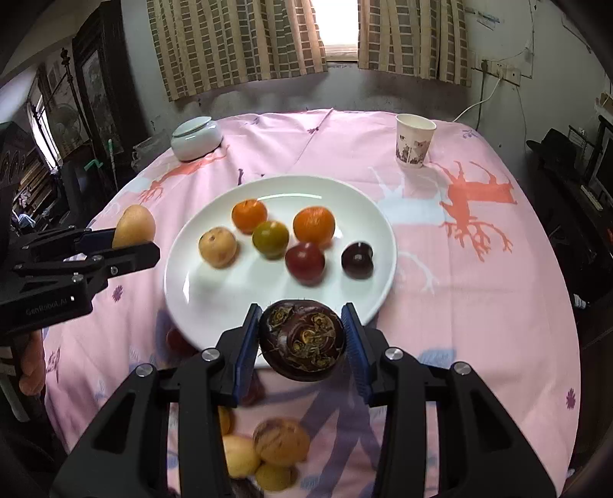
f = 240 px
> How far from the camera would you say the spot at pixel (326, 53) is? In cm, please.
76.9 cm
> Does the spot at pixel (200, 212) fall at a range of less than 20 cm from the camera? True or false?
false
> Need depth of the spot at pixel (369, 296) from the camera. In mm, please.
204 mm
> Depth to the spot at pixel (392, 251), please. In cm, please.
21.6 cm
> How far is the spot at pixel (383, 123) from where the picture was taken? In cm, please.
49.0 cm
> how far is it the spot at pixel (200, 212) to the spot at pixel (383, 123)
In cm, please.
46.3 cm
